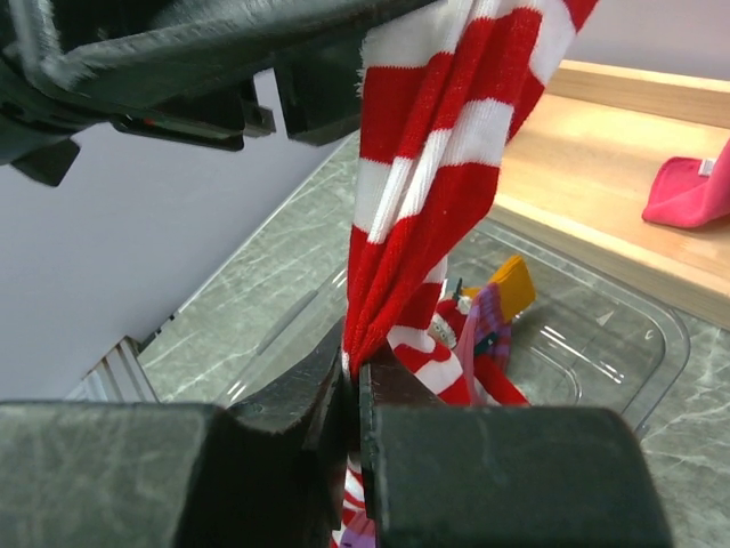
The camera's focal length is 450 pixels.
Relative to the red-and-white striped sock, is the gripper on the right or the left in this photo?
left
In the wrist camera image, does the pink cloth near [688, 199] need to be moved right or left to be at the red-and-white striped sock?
left
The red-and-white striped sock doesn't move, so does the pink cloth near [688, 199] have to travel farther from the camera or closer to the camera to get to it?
closer
